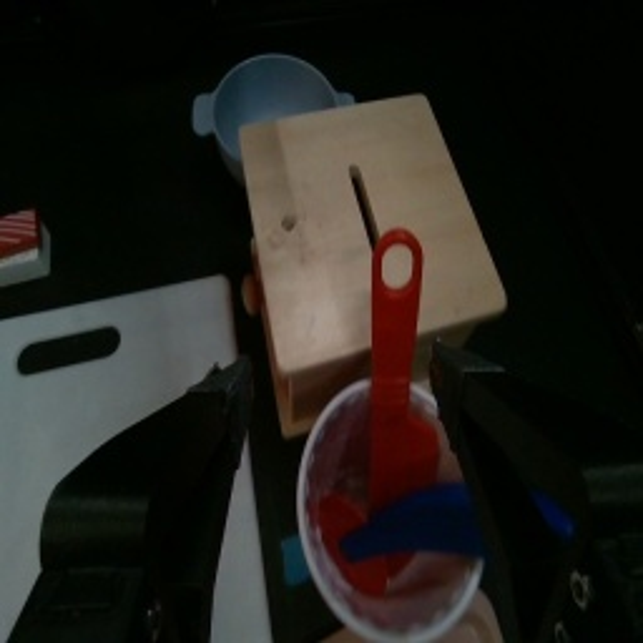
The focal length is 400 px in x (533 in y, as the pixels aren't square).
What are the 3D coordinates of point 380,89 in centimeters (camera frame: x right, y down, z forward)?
(7.1, -21.5, 48.9)

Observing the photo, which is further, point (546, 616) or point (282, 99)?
point (282, 99)

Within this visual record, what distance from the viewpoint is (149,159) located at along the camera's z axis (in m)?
0.420

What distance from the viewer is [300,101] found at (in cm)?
42.2

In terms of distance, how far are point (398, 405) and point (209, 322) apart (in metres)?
0.196

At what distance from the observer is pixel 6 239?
0.334 meters

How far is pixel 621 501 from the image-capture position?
0.072 meters

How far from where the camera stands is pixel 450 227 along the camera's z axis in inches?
10.68

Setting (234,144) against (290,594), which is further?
(234,144)

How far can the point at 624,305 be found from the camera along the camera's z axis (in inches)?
14.94

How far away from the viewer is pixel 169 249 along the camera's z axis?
37.9 centimetres

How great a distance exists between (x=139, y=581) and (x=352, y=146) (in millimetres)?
265

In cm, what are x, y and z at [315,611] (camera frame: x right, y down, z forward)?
(-0.6, 15.5, 27.8)

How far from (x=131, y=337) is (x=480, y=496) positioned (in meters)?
0.315

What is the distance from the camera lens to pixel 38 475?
29.6 centimetres

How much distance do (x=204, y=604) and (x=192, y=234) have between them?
12.83 inches

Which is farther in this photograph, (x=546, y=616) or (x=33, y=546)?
(x=33, y=546)

